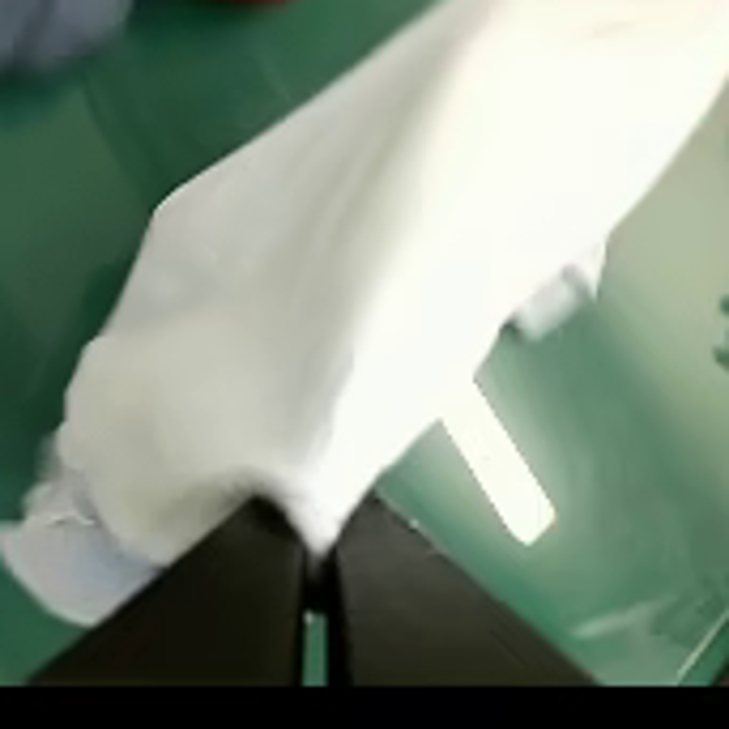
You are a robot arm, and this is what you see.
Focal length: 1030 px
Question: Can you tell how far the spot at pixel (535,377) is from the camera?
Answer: About 66.7 cm.

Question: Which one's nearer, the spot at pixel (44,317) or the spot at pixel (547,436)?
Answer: The spot at pixel (44,317).

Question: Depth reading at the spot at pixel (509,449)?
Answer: About 64.6 cm.

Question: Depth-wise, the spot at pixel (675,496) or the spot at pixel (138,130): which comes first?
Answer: The spot at pixel (138,130).

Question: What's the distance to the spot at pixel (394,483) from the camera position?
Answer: About 59.7 cm.

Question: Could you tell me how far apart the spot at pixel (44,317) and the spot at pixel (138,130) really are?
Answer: About 11.8 cm.

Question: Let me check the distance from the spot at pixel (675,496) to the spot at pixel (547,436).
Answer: About 11.6 cm.

